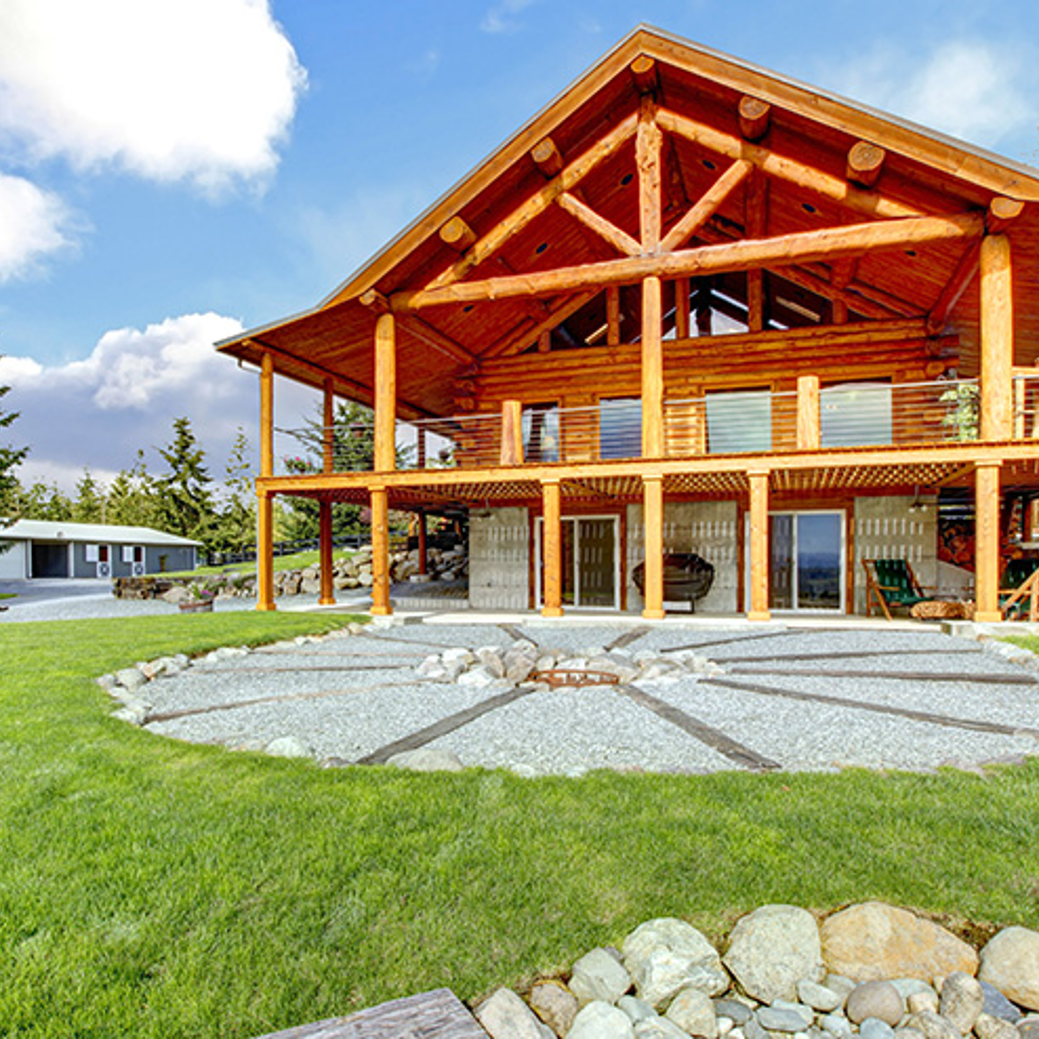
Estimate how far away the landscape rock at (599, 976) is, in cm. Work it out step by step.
Edge pixels: (568, 983), (631, 982)
Actual span ≈ 19.8 cm
Span in pixels = √((631 − 568)² + (983 − 982)²) = 63 px
Focal length ≈ 700 px
Depth = focal length × actual span ÷ span in pixels = 700 × 19.8 ÷ 63 = 220.0 cm
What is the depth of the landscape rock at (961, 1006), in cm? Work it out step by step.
Edge pixels: (961, 971), (961, 1034)
Actual span ≈ 19.7 cm
Span in pixels = 1034 − 971 = 63 px
Depth = focal length × actual span ÷ span in pixels = 700 × 19.7 ÷ 63 = 218.9 cm
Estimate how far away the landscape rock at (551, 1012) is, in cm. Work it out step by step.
Edge pixels: (532, 987), (572, 1024)
Actual span ≈ 16.8 cm
Span in pixels = √((572 − 532)² + (1024 − 987)²) = 54 px
Depth = focal length × actual span ÷ span in pixels = 700 × 16.8 ÷ 54 = 217.8 cm
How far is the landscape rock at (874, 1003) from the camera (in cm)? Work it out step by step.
Edge pixels: (845, 1004), (904, 1004)
Actual span ≈ 18.8 cm
Span in pixels = 904 − 845 = 59 px
Depth = focal length × actual span ÷ span in pixels = 700 × 18.8 ÷ 59 = 223.1 cm
